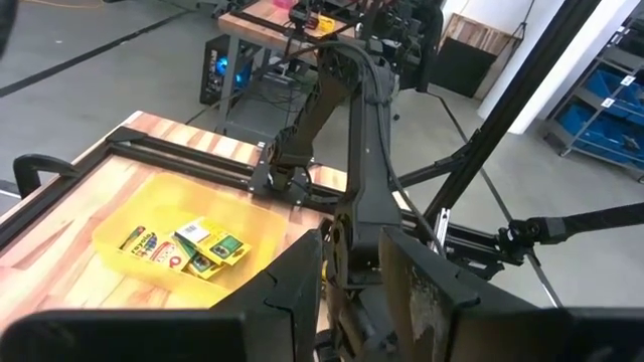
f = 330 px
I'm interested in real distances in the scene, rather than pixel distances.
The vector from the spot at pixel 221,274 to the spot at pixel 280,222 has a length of 13.7 centimetres.
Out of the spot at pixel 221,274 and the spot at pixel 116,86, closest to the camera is the spot at pixel 221,274.
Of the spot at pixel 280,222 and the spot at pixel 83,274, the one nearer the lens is the spot at pixel 83,274.
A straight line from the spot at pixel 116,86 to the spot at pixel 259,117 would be 110.3 centimetres long.
